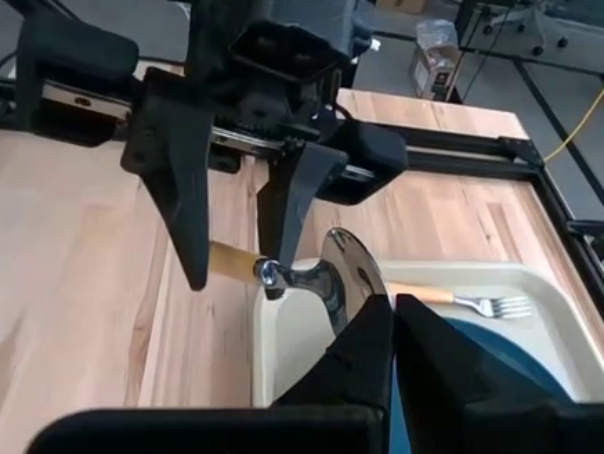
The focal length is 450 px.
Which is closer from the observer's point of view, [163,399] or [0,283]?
[163,399]

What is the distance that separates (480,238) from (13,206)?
1.732 feet

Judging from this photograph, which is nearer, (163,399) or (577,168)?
(163,399)

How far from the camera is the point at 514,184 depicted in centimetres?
64.3

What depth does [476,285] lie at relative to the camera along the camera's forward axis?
498 millimetres

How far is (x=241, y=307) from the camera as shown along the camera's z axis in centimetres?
44.4

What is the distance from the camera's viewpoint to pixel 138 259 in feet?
1.53

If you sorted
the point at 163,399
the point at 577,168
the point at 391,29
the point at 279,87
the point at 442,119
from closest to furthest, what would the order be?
the point at 279,87 < the point at 163,399 < the point at 442,119 < the point at 577,168 < the point at 391,29

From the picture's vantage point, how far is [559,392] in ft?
1.27

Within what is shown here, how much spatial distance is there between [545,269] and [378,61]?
7.663 feet

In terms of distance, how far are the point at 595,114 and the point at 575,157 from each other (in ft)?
2.05

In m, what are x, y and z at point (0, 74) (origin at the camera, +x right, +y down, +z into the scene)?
(-0.358, -0.182, 0.577)

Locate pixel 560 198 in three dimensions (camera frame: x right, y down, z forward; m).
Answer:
(0.375, -0.041, 0.611)

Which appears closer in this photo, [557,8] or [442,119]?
[442,119]

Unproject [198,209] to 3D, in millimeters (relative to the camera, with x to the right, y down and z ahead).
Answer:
(-42, -7, 192)

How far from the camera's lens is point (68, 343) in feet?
1.31

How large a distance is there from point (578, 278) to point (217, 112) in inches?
20.59

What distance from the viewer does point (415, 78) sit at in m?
2.48

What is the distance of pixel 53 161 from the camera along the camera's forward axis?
538 mm

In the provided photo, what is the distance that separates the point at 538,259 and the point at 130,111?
521mm

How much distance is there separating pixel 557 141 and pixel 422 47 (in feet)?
3.18

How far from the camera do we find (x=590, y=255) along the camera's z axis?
547mm

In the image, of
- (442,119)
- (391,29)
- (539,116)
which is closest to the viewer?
(442,119)
